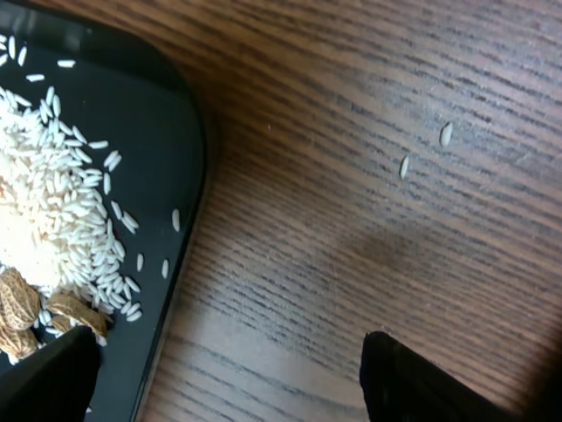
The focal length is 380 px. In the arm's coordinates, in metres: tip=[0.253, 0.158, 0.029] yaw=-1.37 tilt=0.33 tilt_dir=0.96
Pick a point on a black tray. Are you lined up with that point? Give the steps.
Black tray: pixel (127, 97)
Going straight down, the gripper lands at: (253, 289)
Gap right in the image ~ -0.040 m
Gap up in the image ~ 0.063 m
Image right, in the arm's axes = (cos(yaw), sin(yaw)) = (cos(-1.37), sin(-1.37)) = (0.199, -0.980)
Image up, in the arm's axes = (-sin(yaw), cos(yaw)) = (0.980, 0.199)
Move = gap right * image right + gap up * image up = -0.040 * (0.199, -0.980) + 0.063 * (0.980, 0.199) = (0.054, 0.052) m
New position = tip + move = (0.253, 0.158) + (0.054, 0.052) = (0.307, 0.210) m
Length of the move = sqrt(0.054**2 + 0.052**2) = 0.075 m
Lined up (within 0.02 m)? 0.075 >= 0.02, so no
